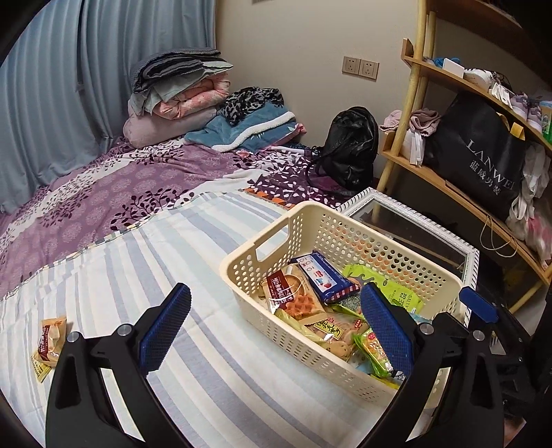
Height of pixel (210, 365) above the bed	0 cm
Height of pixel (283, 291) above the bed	5 cm
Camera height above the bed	28 cm
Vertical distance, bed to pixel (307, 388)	0 cm
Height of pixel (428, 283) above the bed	7 cm
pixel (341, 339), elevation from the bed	4 cm
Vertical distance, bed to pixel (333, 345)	4 cm
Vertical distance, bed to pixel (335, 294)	5 cm
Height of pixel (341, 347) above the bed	4 cm
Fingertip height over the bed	17 cm
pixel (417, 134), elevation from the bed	21 cm
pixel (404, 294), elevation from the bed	4 cm
